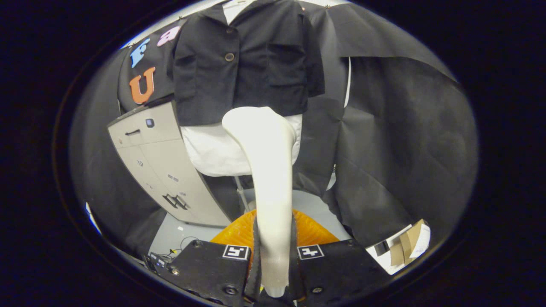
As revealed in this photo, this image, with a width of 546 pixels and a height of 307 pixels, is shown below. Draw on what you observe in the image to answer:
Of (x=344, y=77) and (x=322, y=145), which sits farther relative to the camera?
(x=322, y=145)

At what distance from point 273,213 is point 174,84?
39.2 centimetres

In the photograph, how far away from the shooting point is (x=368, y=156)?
0.693 m

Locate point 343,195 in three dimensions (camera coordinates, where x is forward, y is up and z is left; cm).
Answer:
(96.0, -35.9, -53.0)

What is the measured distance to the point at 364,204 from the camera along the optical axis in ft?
2.466

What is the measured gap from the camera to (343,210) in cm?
96.4

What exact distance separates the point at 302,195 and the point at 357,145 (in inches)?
32.26

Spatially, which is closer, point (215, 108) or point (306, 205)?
point (215, 108)

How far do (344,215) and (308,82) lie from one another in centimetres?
113.4

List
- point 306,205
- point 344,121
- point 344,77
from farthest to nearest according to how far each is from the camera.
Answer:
point 306,205 → point 344,121 → point 344,77

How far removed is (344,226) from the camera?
3.122 feet

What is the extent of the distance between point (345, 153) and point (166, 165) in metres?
1.023

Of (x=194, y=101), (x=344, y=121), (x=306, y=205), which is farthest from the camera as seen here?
(x=306, y=205)

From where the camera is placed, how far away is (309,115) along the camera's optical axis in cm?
85.3

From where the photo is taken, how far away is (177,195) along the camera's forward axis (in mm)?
534

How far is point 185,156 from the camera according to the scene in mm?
394

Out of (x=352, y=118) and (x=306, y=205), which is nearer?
(x=352, y=118)

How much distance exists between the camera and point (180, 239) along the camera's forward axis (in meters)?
0.719

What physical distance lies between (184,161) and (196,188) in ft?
0.559

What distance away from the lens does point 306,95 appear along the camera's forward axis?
1.024 feet

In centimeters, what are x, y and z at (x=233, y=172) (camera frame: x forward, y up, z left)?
(36.5, -5.2, 12.0)

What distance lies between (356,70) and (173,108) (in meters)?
0.931

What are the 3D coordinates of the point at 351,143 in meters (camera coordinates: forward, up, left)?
(0.807, 0.089, -0.488)
